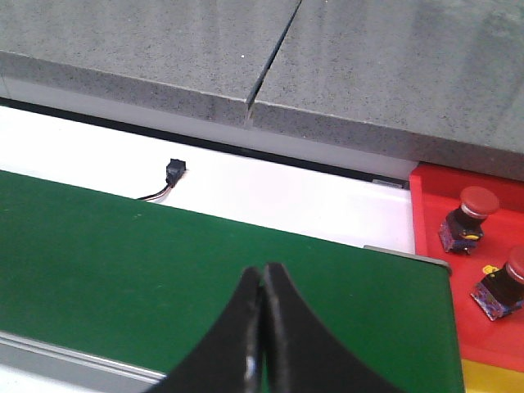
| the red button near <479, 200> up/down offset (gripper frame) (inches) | 3.4 down |
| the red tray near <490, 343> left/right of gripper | right |
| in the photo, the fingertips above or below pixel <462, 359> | above |
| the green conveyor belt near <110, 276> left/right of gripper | left |
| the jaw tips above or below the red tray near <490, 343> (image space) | above |
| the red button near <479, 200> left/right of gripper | right |
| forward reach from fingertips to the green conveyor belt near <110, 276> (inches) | 7.3 |
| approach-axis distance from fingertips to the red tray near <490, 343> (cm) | 21.1 |
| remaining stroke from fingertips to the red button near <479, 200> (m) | 0.287 |
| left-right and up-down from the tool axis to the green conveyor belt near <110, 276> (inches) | 5.0 left, 4.4 down |
